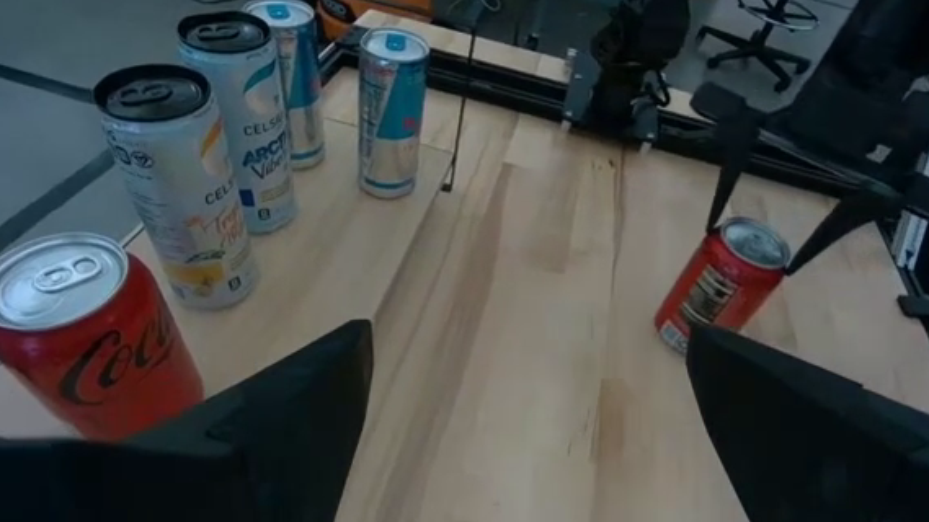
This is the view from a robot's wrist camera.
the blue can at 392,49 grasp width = 4.9 cm
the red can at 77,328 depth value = 21.5 cm
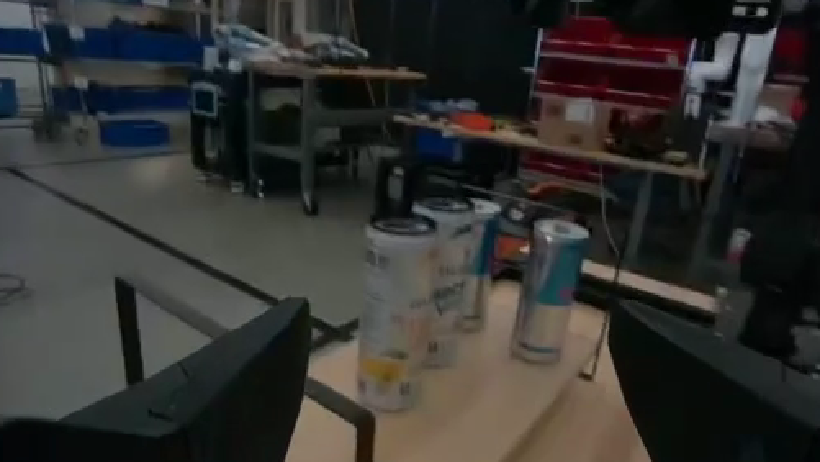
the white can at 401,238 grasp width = 5.4 cm
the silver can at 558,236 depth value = 48.6 cm
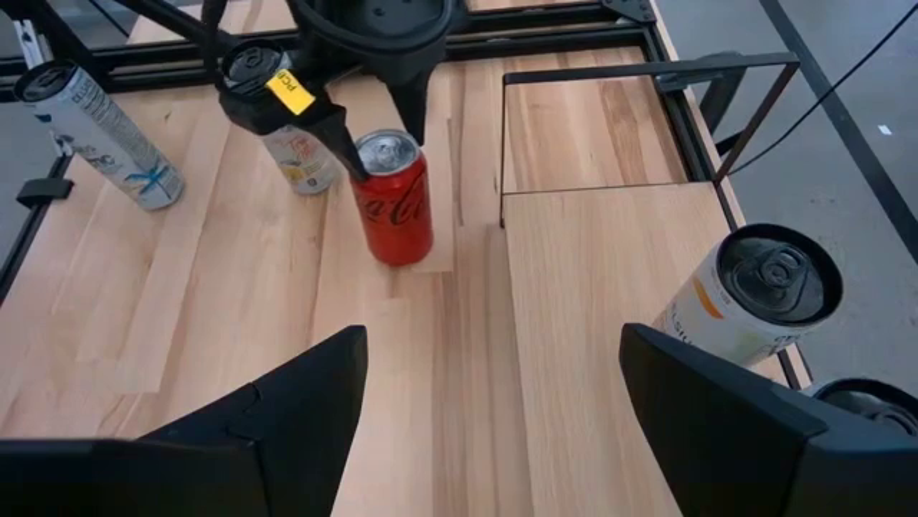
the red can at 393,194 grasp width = 6.0 cm
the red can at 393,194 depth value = 37.7 cm
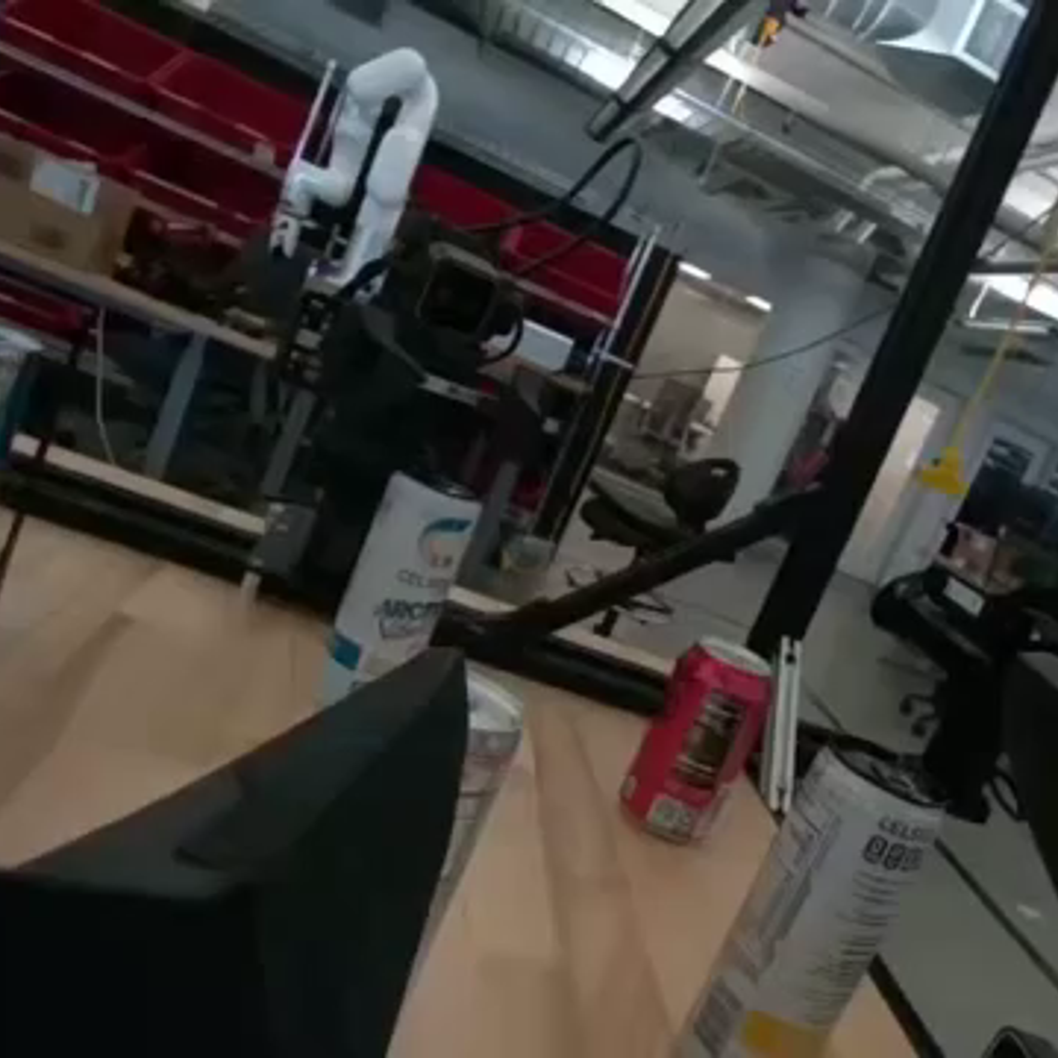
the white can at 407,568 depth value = 54.9 cm
